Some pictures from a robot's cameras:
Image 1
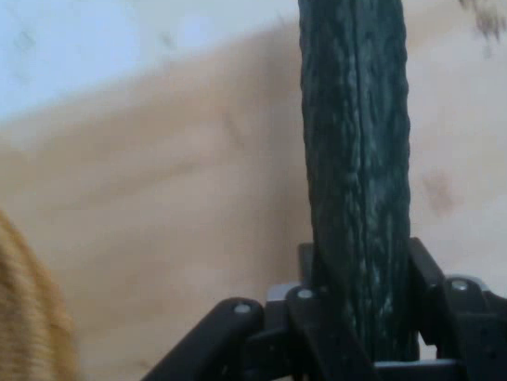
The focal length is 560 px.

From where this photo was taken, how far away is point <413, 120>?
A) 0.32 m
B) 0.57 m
A) 0.32 m
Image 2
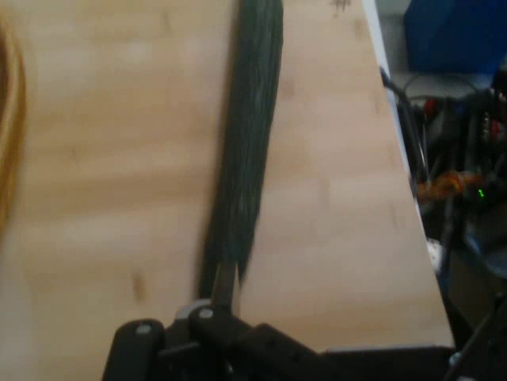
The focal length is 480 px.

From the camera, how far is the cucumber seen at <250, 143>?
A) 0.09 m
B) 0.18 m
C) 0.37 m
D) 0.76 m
C) 0.37 m
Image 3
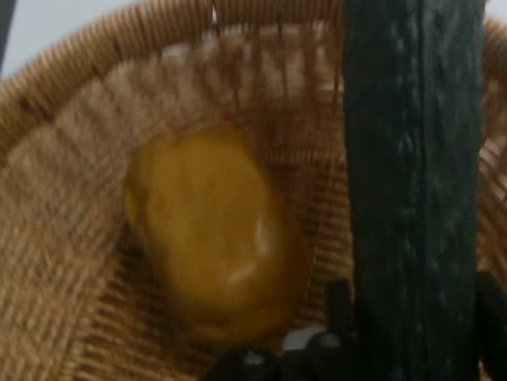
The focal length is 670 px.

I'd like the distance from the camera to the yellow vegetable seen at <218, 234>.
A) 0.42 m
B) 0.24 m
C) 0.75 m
B) 0.24 m
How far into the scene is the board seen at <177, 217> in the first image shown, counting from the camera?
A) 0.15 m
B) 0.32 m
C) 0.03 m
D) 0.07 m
B) 0.32 m
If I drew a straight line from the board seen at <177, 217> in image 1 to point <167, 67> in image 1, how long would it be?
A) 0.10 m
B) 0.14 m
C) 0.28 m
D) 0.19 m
A) 0.10 m
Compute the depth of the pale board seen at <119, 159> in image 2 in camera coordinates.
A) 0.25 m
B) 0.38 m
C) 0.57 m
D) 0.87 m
B) 0.38 m
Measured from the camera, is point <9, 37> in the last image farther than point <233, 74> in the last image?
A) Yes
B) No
A) Yes
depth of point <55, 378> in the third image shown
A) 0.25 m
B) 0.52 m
A) 0.25 m
